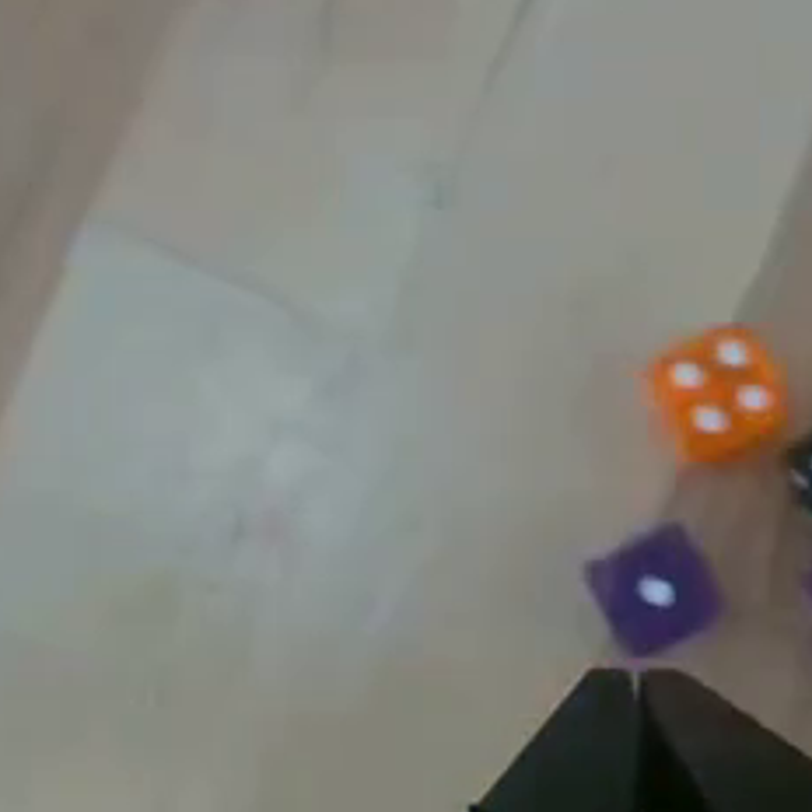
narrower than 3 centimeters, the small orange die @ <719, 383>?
Yes
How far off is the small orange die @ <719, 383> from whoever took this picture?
Approximately 14 centimeters
